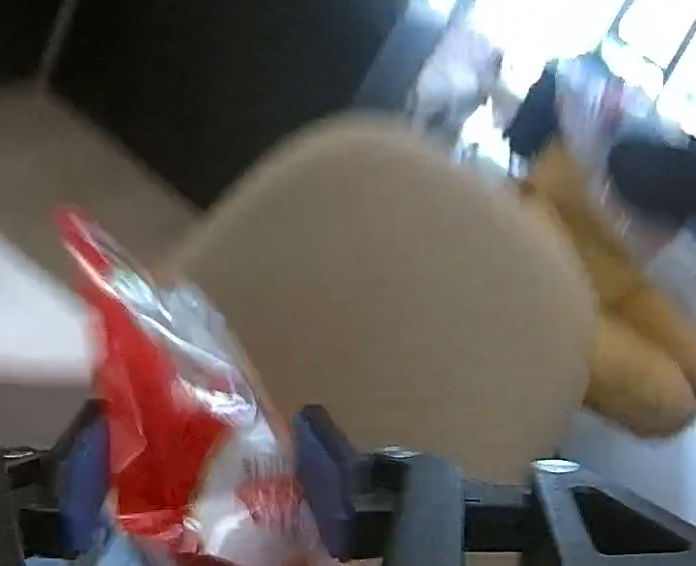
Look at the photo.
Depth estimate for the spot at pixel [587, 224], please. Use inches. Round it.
~82 inches
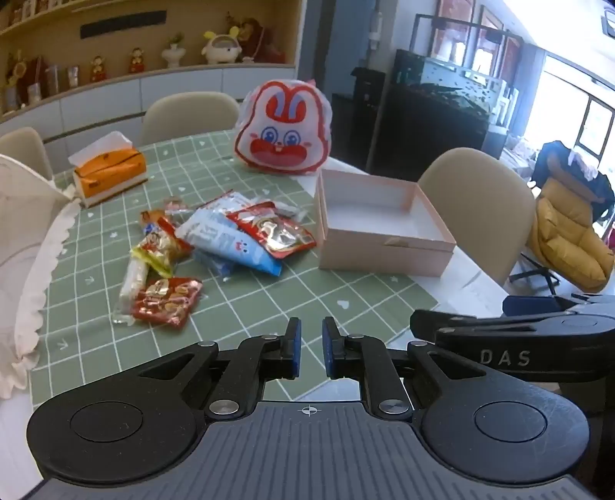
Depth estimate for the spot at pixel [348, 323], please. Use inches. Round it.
~13 inches
